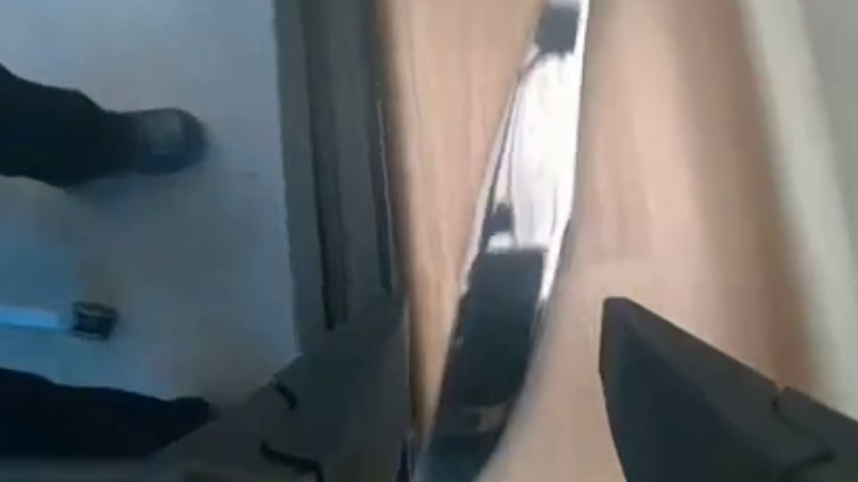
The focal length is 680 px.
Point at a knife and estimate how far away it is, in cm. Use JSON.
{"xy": [522, 209], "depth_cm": 14.3}
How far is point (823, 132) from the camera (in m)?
0.147
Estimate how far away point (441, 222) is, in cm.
15.1
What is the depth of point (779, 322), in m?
0.141
